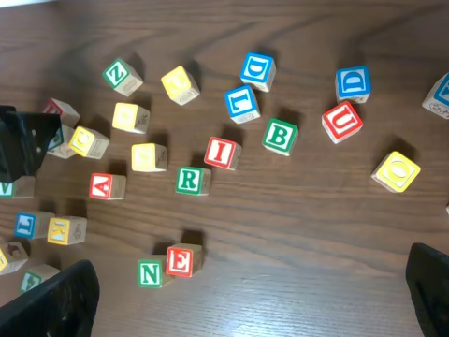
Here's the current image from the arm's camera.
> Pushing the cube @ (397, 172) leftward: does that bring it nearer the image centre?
yes
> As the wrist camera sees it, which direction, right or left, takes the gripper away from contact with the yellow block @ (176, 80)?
right
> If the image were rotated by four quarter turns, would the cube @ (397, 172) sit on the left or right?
right
